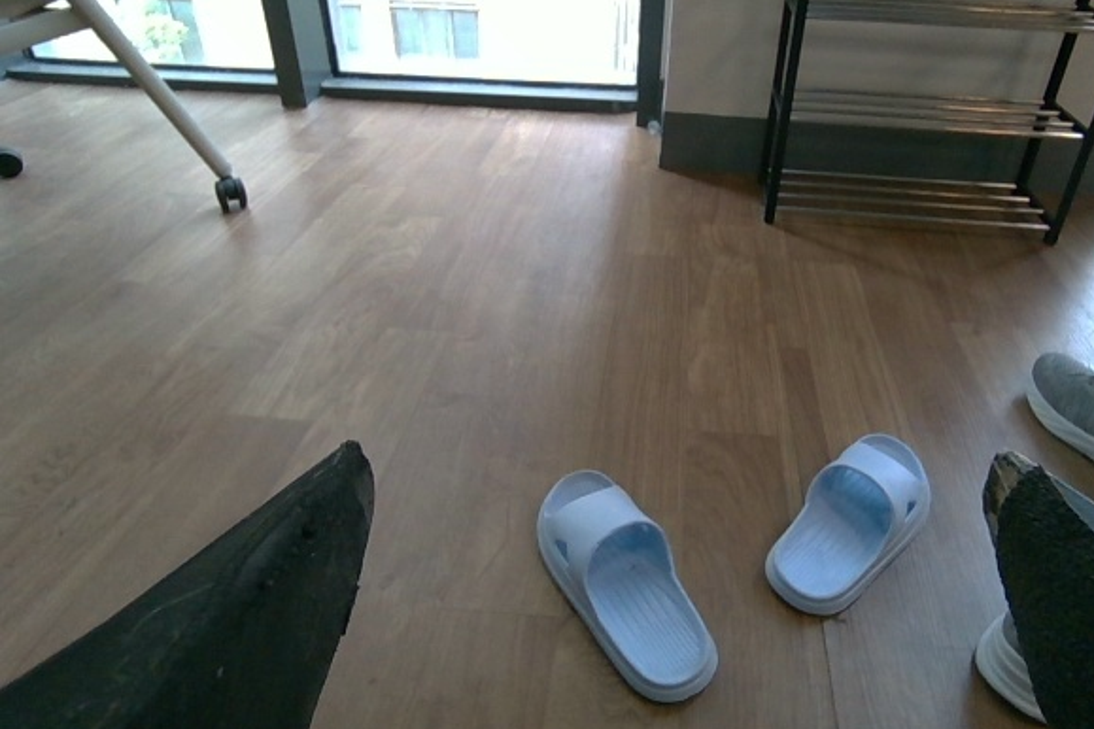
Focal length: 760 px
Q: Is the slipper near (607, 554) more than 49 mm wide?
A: yes
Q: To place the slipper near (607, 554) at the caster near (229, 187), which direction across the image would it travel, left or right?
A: left
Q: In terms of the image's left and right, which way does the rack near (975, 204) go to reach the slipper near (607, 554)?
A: left
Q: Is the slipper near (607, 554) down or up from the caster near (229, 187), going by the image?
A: down
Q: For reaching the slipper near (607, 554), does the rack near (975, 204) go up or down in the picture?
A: down
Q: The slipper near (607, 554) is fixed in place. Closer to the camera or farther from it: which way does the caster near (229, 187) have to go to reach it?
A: closer
